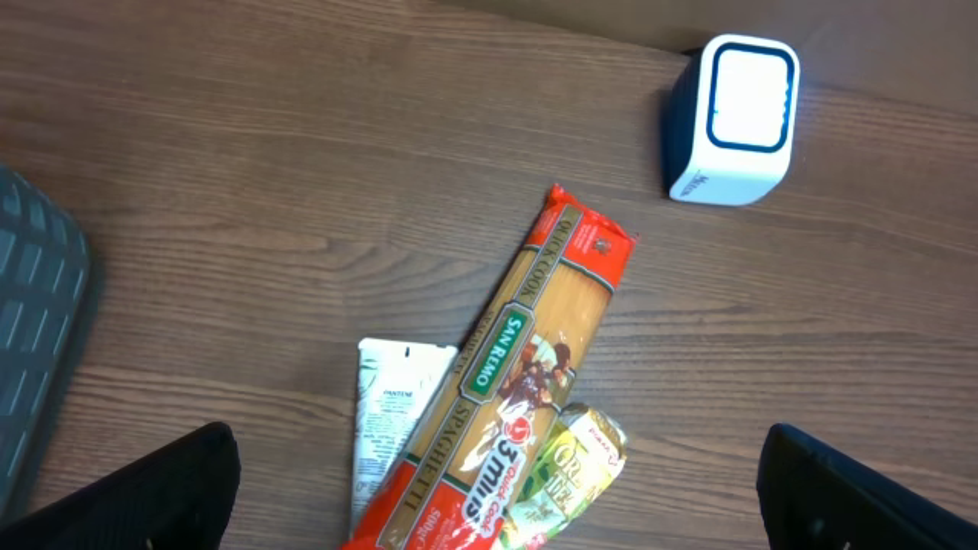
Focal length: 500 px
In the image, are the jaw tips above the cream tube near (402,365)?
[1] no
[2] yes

1

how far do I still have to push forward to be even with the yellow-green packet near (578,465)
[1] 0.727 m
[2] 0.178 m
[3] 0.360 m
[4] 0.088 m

2

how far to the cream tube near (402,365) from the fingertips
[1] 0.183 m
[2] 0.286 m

2

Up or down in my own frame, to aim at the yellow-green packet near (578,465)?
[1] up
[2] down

2

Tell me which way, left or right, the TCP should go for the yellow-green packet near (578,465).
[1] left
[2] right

2

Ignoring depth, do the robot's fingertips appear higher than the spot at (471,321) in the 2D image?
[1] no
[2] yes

1

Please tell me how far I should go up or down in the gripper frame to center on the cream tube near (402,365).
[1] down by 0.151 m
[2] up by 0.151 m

1

